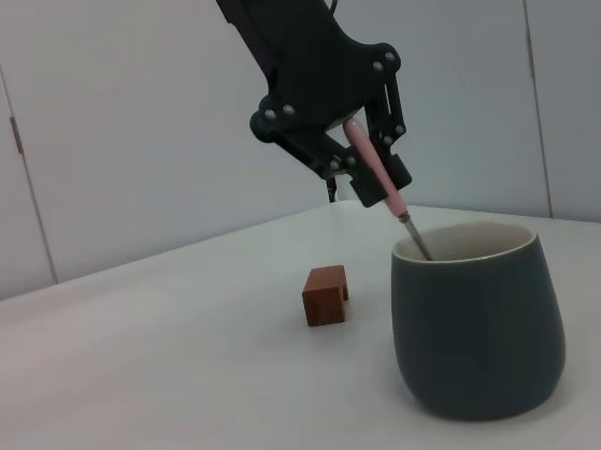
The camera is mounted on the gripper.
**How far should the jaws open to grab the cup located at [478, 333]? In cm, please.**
I'd estimate 9.4 cm.

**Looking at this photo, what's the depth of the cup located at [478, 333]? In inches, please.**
It's about 13.5 in away.

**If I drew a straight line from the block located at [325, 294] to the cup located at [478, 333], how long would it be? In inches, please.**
Roughly 8.6 in.

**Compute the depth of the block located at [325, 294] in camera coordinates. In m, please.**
Roughly 0.542 m.

